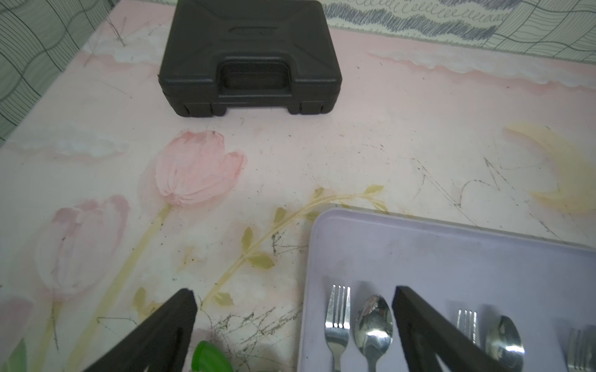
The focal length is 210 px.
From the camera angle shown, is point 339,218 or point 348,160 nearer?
point 339,218

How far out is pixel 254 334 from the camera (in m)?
0.202

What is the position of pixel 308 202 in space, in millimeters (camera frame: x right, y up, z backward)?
(17, -24, -264)

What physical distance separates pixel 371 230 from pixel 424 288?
77 millimetres

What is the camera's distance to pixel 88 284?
21.0 centimetres

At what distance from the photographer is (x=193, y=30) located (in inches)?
11.46

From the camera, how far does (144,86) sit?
0.329 metres

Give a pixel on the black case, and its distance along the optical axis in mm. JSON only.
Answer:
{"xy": [250, 54], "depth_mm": 277}

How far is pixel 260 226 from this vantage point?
247 millimetres

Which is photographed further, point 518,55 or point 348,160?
point 518,55

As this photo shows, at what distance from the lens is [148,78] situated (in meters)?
0.337

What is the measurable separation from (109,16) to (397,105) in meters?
0.561

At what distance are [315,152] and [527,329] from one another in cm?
29.3

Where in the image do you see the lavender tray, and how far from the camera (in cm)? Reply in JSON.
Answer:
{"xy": [451, 258], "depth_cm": 24.3}

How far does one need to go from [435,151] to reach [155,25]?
1.772 ft

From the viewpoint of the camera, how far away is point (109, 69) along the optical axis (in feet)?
1.113

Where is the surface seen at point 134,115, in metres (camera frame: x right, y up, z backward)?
(-0.234, 0.091, -0.304)

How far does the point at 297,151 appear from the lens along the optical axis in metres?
0.297
